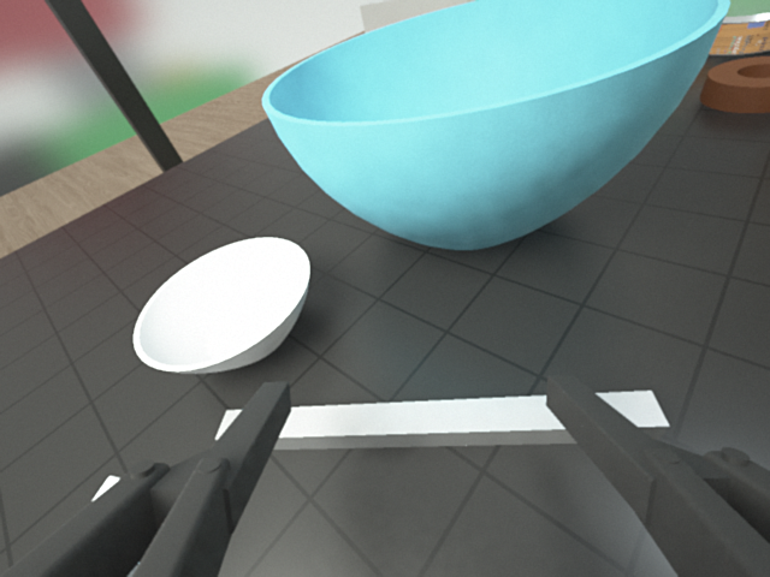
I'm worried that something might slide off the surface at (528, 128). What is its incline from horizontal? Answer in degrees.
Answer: approx. 85°
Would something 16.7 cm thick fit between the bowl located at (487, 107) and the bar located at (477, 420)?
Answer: no
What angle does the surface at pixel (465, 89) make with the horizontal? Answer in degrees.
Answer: approx. 60°
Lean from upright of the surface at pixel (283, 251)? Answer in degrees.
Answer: approx. 26°
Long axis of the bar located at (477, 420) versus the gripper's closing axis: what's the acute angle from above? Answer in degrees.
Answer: approx. 5°
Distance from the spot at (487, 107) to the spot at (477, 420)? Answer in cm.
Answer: approx. 11.4 cm
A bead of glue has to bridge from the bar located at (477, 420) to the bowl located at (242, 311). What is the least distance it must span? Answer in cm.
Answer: approx. 2.0 cm
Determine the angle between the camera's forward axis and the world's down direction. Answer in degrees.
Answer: approx. 47°
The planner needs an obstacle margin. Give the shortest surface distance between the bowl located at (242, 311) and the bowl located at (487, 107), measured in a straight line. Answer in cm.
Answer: approx. 3.6 cm
